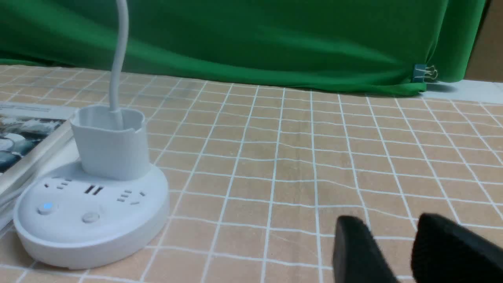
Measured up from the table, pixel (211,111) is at 0.0 centimetres.
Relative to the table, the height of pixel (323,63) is 4.3 centimetres.
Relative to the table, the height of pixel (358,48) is 7.5 centimetres.
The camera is 25.6 centimetres above the table.
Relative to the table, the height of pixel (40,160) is 2.7 centimetres.
